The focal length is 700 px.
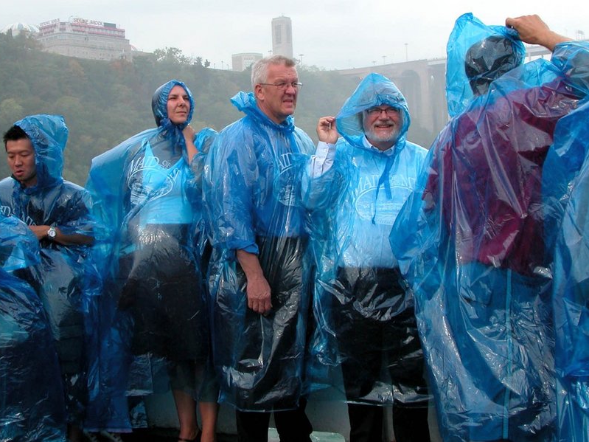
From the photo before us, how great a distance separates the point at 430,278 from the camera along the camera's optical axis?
83.5 inches

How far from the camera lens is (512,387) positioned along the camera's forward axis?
186cm

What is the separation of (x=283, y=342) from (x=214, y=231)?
496 mm

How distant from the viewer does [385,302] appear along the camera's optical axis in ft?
8.02

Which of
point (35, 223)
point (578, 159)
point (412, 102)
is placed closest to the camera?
point (578, 159)

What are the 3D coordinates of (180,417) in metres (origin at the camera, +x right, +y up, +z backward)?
(-0.49, -0.85, -3.01)

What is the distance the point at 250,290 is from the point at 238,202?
0.33m

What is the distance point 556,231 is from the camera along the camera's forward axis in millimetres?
1854

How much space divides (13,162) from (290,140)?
1.29 metres

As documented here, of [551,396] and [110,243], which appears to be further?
[110,243]

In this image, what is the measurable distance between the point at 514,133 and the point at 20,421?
1.94 meters

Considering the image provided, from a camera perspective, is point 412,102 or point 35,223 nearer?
point 35,223

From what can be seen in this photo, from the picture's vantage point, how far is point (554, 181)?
1.85 meters

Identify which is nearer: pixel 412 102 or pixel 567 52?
pixel 567 52

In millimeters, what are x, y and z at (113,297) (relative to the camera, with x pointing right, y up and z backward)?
(-777, -330, -2981)

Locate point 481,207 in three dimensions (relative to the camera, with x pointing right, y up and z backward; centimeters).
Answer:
(51, 4, -197)

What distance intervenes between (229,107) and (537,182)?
366cm

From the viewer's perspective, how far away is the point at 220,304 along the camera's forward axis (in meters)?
2.68

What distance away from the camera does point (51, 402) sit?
8.59ft

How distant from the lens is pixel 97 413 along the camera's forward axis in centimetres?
299

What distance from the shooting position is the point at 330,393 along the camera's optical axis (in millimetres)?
2838

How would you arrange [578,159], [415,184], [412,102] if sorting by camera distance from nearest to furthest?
[578,159], [415,184], [412,102]

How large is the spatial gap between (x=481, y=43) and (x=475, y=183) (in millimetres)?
470
